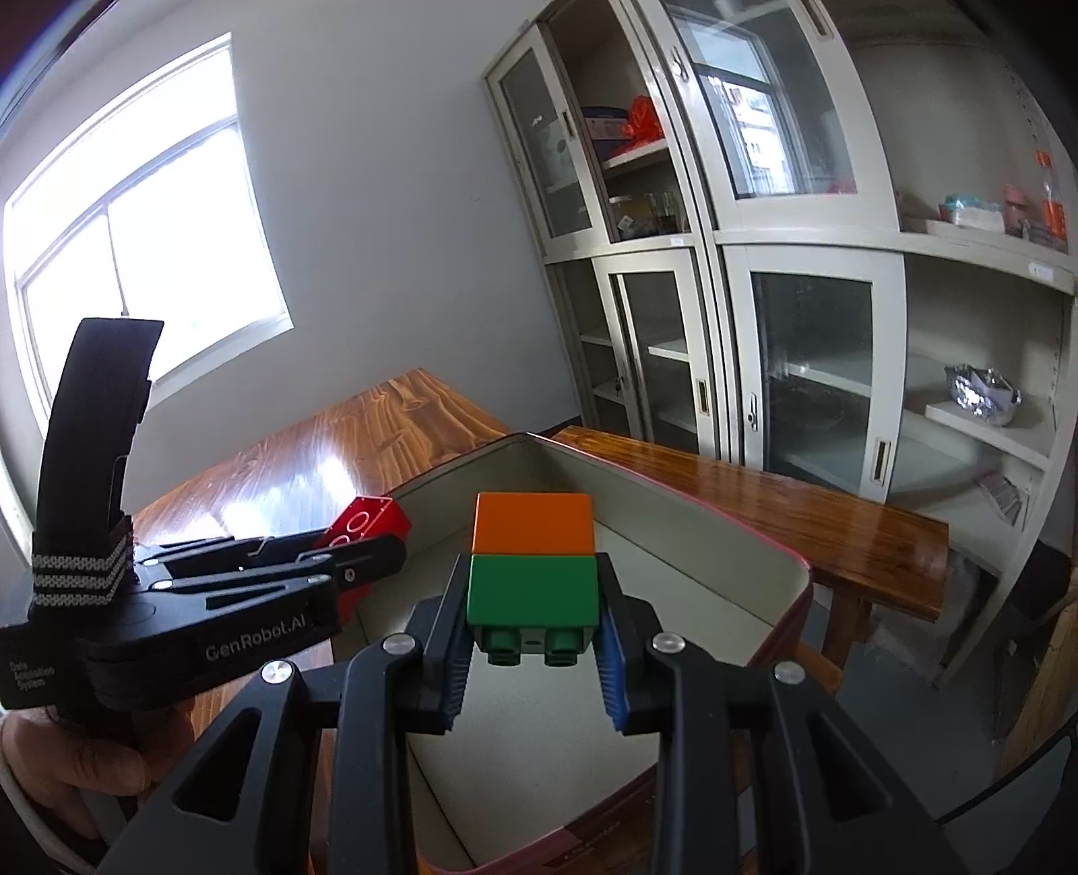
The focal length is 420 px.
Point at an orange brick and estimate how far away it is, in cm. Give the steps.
Position in the image: (514, 523)
Edges: (475, 524), (592, 524)
Apparent span = 592 − 475 = 117 px
Actual span ≈ 3.1 cm
Depth = focal length × actual span / apparent span = 420 × 3.1 / 117 = 11.1 cm
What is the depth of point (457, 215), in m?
1.334
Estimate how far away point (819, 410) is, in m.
0.821
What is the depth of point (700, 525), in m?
0.199
